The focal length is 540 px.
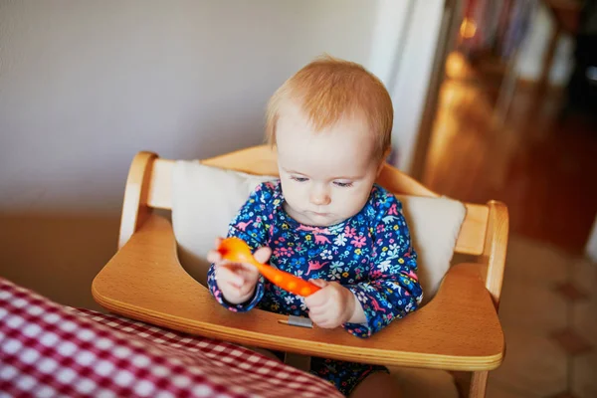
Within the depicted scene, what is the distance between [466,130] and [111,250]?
2853 millimetres

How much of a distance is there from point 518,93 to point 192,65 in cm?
399

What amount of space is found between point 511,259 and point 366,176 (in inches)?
61.3

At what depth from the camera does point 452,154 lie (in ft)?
10.2

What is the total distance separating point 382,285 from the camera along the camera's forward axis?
818 mm

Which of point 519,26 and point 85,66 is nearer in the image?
point 85,66

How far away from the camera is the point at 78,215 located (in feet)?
3.68

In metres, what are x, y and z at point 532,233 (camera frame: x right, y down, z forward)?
(1.02, 0.15, 2.35)

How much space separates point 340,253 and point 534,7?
13.3ft

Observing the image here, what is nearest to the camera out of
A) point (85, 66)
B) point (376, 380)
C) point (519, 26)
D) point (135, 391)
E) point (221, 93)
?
point (135, 391)

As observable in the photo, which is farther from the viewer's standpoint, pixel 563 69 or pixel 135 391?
pixel 563 69

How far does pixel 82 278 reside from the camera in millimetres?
1178

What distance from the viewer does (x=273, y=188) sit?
3.01 feet

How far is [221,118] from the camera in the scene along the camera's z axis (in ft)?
4.48

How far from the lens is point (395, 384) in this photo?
85 centimetres

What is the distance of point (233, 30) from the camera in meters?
1.30

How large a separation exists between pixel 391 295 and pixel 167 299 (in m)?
0.32

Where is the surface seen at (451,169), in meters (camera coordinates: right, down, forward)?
(0.82, -0.16, 2.91)

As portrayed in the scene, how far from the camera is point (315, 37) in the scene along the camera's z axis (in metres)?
1.55

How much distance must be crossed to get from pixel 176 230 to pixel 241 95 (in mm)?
562

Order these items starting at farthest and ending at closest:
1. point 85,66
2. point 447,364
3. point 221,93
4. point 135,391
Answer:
1. point 221,93
2. point 85,66
3. point 447,364
4. point 135,391

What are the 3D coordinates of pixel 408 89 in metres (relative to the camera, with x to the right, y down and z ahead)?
(0.36, -0.36, 1.78)

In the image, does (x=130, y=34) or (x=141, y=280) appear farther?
(x=130, y=34)
